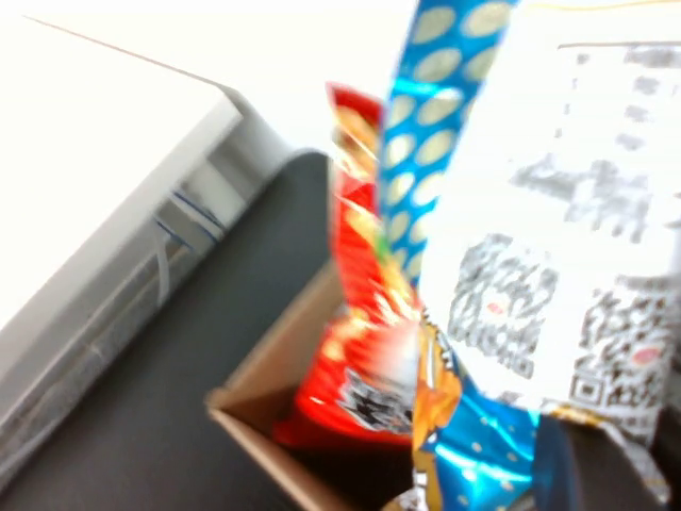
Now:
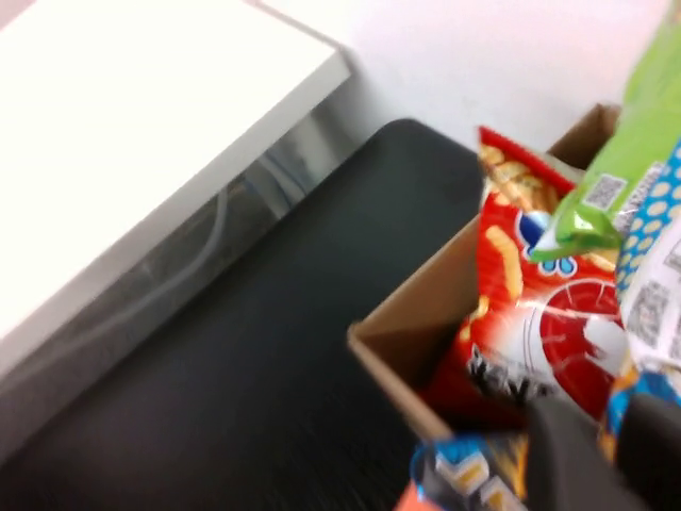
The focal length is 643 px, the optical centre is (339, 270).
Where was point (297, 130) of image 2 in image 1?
[197, 178]
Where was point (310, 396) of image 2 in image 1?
[223, 478]
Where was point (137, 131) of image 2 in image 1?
[18, 212]
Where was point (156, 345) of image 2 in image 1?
[53, 447]
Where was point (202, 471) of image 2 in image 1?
out of view
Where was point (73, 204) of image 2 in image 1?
out of view
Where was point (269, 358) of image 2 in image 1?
[175, 441]
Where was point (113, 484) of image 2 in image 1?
out of view
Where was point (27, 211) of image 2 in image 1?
out of view
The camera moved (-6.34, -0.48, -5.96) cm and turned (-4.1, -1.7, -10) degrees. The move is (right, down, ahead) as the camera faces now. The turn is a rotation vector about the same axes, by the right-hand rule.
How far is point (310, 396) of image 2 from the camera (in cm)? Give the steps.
Match in image 1: (223, 478)
Lens distortion: small
With the camera's turn undone = (223, 478) rotated by (4.1, 1.7, 10) degrees = (215, 407)
Shift in x = 215 − 310 = -95 px
Pixels from centre = 215 − 339 = -124 px
Depth = (focal length × move right − pixels from centre × move ahead) ÷ shift = (643 × (-6.34) − (-124) × (-5.96)) ÷ (-95) = (-4076.62 − 739.04) ÷ (-95) = -4815.66 ÷ (-95) = 50.7 cm
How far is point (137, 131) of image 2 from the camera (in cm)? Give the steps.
Match in image 1: (18, 212)
Lens distortion: small
With the camera's turn undone = (18, 212) rotated by (4.1, 1.7, 10) degrees = (57, 113)
Shift in x = 57 − 137 = -80 px
Pixels from centre = 57 − 339 = -282 px
Depth = (focal length × move right − pixels from centre × move ahead) ÷ shift = (643 × (-6.34) − (-282) × (-5.96)) ÷ (-80) = (-4076.62 − 1680.72) ÷ (-80) = -5757.34 ÷ (-80) = 72.0 cm
